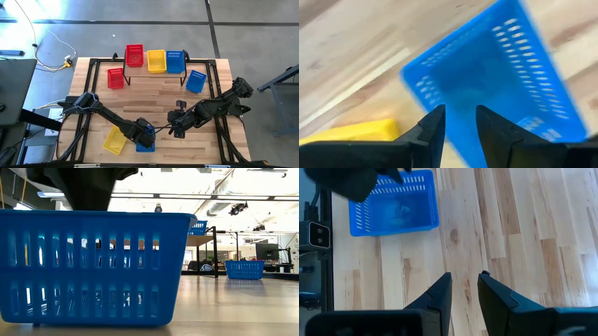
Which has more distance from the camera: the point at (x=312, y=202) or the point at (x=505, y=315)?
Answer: point at (x=312, y=202)
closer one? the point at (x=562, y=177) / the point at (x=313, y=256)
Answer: point at (x=313, y=256)
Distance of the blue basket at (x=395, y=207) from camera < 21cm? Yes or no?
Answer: No.
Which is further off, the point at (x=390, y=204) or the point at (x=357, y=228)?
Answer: point at (x=390, y=204)
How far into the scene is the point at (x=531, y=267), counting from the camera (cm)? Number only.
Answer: 33.5
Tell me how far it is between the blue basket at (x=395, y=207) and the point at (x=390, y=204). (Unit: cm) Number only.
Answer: 1.3
